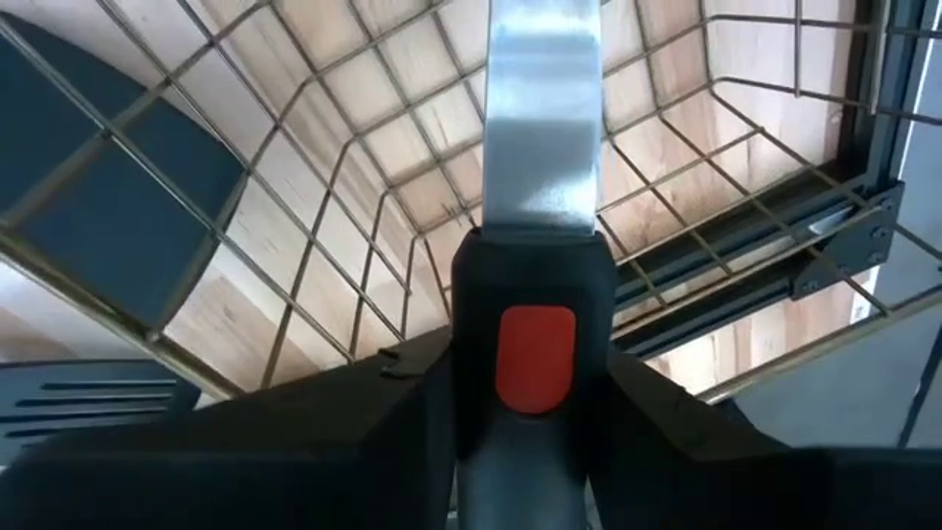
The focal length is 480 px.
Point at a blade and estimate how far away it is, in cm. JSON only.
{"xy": [545, 46], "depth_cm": 7.5}
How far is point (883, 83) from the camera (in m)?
0.227
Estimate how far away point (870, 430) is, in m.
2.409
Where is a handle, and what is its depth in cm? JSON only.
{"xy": [535, 281], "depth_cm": 7.7}
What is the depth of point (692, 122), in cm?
23.3
